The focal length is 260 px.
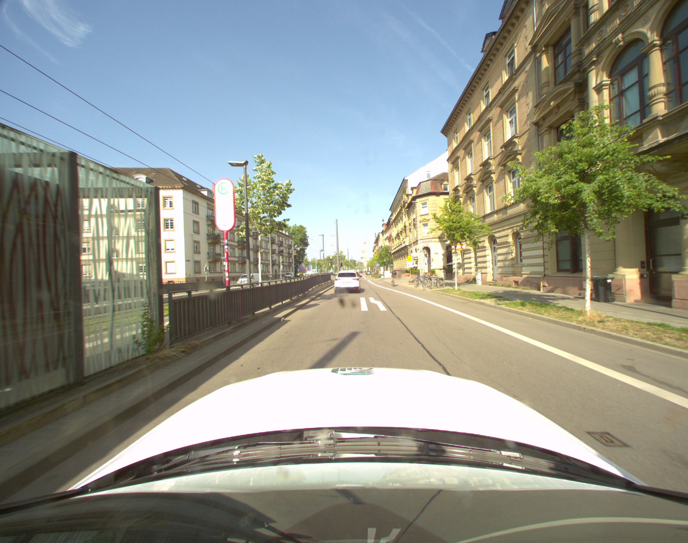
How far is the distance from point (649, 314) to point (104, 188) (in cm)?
1209

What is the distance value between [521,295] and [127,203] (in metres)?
14.8

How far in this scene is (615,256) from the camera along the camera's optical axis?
9437 mm

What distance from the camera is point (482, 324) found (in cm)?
719

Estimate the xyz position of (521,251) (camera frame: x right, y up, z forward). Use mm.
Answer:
(11016, 1160, 16422)

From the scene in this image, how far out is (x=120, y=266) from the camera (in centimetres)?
345

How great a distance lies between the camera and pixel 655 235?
8.89 meters

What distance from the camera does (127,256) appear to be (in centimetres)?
361

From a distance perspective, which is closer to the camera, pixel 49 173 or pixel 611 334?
pixel 49 173

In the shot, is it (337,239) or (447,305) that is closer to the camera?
(447,305)

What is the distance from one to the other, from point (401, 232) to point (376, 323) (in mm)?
53940

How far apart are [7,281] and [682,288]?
541 inches

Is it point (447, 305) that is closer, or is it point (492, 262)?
point (447, 305)

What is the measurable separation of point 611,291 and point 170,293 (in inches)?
531

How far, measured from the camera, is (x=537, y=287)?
13911 mm

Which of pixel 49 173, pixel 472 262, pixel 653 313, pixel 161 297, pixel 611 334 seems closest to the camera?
pixel 49 173

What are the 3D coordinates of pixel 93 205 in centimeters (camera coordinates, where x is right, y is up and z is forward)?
(-316, 79, 319)

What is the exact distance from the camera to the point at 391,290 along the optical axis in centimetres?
2029

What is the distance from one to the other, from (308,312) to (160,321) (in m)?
5.67

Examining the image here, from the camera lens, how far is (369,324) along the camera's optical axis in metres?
7.26

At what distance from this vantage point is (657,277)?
877cm

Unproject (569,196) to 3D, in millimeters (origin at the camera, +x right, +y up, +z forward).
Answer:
(6021, 1990, 7030)

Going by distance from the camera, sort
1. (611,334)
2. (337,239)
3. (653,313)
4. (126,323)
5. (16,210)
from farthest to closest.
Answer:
(337,239) → (653,313) → (611,334) → (126,323) → (16,210)
